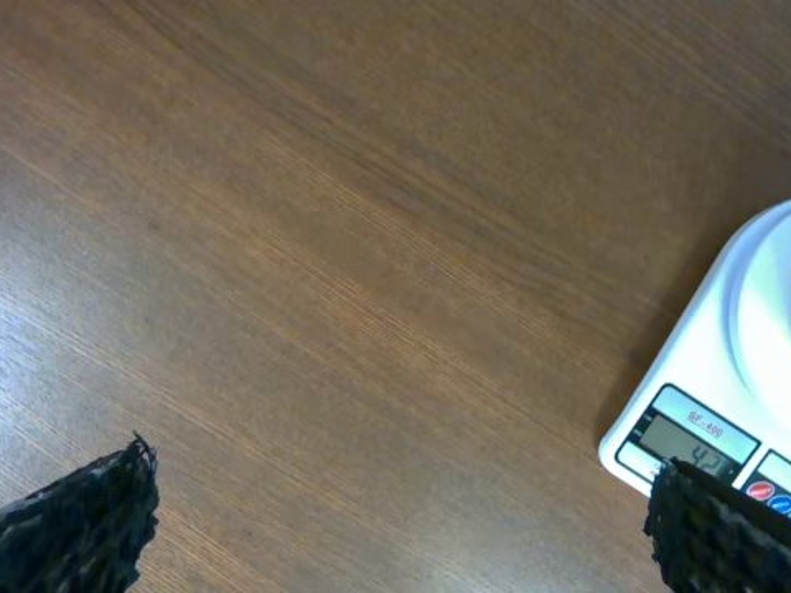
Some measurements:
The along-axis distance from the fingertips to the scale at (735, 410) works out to 7.0 inches.
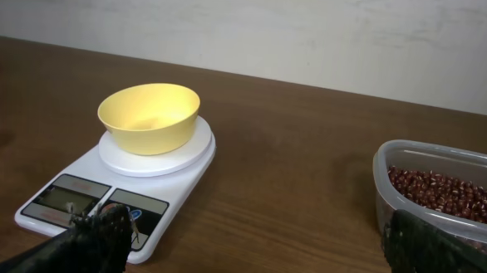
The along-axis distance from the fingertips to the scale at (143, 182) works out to 7.0 inches.
